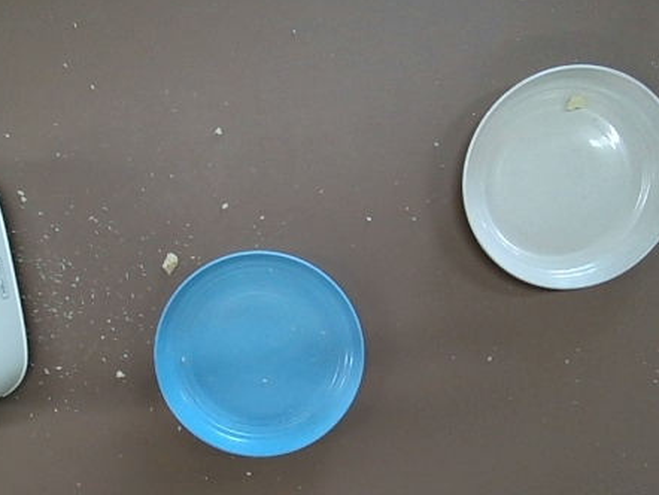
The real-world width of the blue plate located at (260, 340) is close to 197 millimeters.
